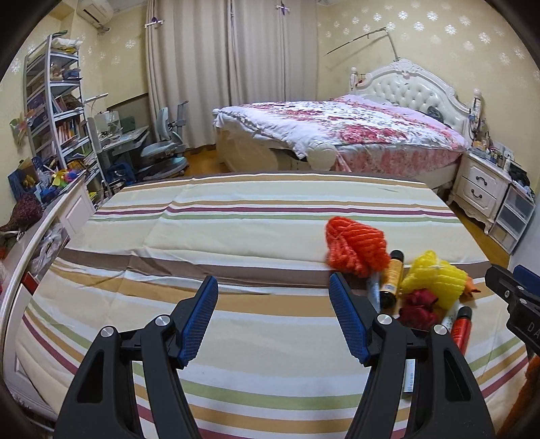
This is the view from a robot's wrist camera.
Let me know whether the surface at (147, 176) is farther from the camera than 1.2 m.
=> yep
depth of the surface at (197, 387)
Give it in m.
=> around 0.124 m
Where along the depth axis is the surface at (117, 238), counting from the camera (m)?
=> around 0.277 m
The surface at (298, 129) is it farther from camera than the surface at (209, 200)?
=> yep
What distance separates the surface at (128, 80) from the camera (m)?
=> around 1.657 m
